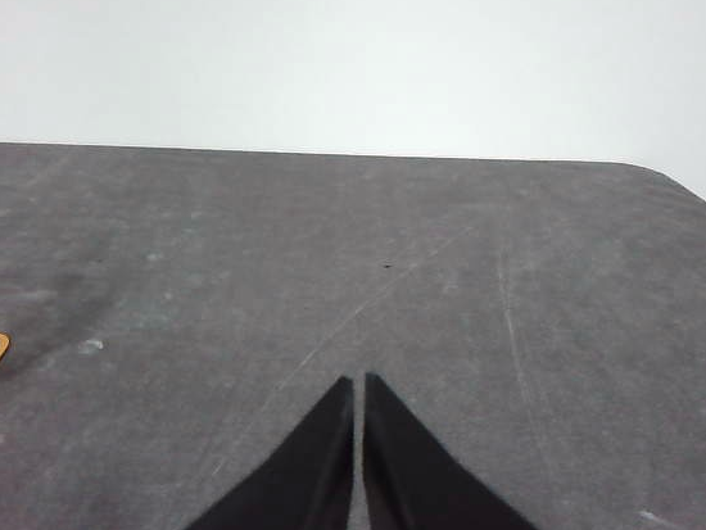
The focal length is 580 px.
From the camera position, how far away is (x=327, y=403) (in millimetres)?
107

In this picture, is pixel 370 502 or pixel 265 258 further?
pixel 265 258

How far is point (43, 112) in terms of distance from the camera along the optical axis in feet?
2.215

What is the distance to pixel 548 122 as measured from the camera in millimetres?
711

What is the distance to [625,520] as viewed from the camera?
271 mm

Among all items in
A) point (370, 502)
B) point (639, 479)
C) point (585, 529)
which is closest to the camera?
point (370, 502)

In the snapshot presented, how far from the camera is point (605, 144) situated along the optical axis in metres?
0.727

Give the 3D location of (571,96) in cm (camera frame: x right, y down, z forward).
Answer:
(26.4, -20.3, 69.6)

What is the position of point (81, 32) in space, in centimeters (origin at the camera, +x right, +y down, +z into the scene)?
(-29.8, -25.5, 63.6)

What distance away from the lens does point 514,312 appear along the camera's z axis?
1.388ft

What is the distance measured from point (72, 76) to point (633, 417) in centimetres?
65.2

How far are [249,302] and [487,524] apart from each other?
355mm

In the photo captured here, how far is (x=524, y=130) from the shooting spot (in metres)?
0.714

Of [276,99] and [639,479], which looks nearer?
[639,479]

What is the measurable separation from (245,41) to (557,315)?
0.454m

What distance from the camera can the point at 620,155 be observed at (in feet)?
2.415

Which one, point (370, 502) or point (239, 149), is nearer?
point (370, 502)

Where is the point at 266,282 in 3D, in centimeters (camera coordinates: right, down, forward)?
(-6.6, 1.4, 44.0)

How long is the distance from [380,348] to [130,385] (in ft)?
0.497

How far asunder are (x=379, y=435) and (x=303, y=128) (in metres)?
0.638

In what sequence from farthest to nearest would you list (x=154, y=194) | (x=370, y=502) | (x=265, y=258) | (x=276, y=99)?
1. (x=276, y=99)
2. (x=154, y=194)
3. (x=265, y=258)
4. (x=370, y=502)

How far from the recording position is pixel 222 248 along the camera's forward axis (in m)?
0.484

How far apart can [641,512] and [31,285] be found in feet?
1.328
